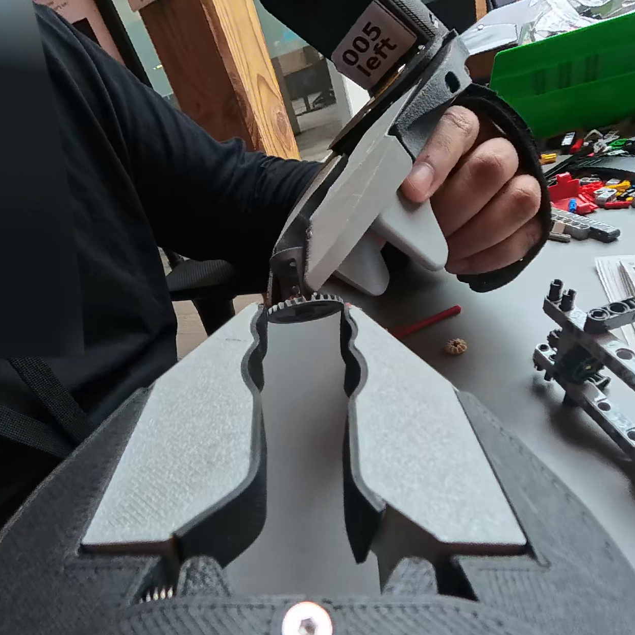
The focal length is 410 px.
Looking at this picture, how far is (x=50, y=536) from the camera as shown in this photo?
60 millimetres

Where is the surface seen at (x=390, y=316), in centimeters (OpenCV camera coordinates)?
(5.3, 0.1, 30.8)

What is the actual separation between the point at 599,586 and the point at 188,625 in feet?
0.19

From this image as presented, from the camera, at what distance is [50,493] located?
6.7 cm

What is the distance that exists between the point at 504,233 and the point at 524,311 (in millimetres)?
81

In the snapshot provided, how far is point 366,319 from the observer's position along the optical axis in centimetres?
12.3

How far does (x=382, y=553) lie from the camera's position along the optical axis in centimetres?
7.2

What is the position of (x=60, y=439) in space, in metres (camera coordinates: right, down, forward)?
(-0.159, 0.076, 0.243)

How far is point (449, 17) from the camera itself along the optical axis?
5.04 meters

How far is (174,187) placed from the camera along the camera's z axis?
37.6cm

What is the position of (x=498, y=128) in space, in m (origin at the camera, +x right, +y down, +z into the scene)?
(0.089, -0.092, 0.216)

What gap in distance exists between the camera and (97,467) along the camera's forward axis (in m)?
0.07

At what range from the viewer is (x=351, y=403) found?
0.10 meters

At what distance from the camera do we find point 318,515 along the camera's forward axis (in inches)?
7.37

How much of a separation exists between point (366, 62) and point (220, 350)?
0.20m
